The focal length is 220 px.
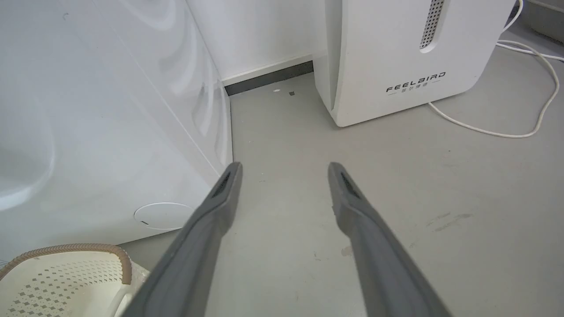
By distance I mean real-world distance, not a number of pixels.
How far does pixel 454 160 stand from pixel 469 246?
18.8 centimetres

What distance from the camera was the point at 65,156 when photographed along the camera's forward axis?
0.27 m

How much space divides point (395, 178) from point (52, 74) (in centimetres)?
55.7

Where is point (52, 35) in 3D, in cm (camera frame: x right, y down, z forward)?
(-19.8, -10.5, 17.6)

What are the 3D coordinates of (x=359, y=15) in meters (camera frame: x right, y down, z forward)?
(0.133, -0.238, 0.361)

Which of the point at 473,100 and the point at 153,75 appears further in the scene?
the point at 473,100

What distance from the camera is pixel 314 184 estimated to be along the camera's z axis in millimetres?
505

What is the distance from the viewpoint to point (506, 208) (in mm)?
375

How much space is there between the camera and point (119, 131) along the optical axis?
26.1cm

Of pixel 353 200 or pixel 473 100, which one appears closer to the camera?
pixel 353 200

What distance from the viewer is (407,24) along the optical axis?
38.6 centimetres

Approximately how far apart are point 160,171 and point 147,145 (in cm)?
5.5

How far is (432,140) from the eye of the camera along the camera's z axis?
507 millimetres

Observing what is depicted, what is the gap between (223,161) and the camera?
50.3 centimetres

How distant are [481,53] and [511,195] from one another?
0.32m

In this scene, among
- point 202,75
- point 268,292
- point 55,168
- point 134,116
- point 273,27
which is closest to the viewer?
point 134,116

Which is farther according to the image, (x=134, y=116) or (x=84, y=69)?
(x=134, y=116)

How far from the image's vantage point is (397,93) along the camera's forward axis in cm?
51.8

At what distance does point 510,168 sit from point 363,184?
0.29m

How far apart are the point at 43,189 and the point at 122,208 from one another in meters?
0.11

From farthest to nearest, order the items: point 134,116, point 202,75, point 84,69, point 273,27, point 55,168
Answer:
point 273,27 > point 202,75 > point 55,168 > point 134,116 > point 84,69

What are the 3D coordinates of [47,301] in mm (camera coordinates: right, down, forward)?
(-452, 283, 387)

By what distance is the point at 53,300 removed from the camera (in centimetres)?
39.7
